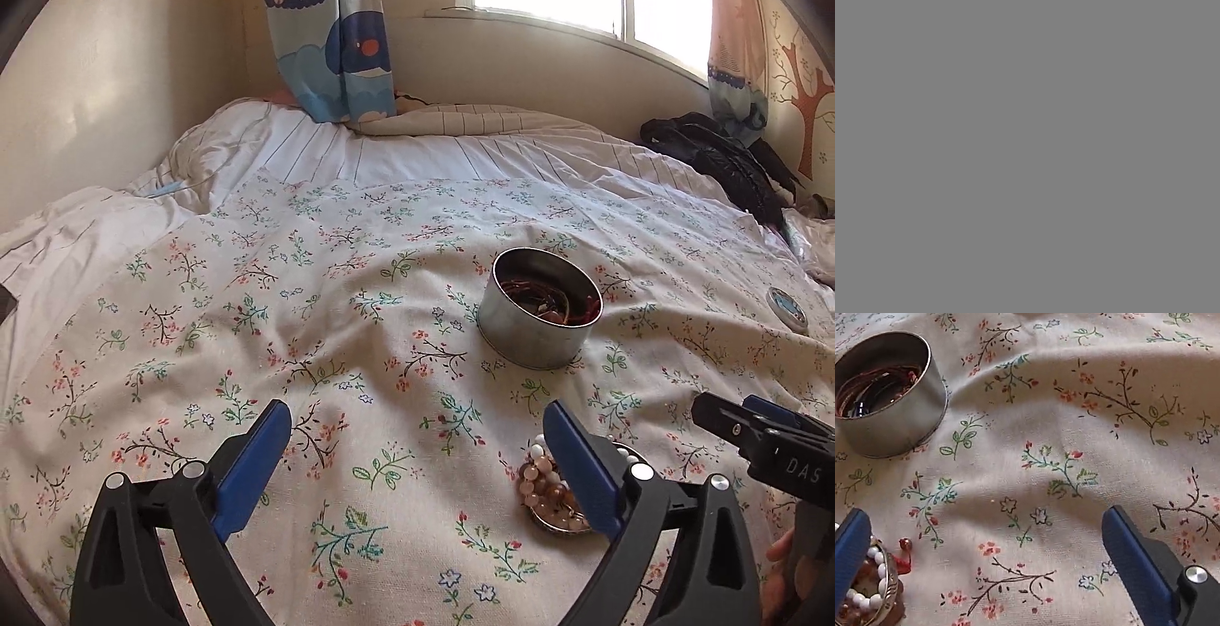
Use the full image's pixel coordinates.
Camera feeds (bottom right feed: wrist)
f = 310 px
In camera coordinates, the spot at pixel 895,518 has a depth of 19.2 cm.
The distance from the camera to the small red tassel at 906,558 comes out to 17.4 cm.
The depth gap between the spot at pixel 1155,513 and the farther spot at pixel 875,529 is 3.5 cm.
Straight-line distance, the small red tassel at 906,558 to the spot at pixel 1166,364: 19.7 cm.
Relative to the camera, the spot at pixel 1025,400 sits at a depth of 21.1 cm.
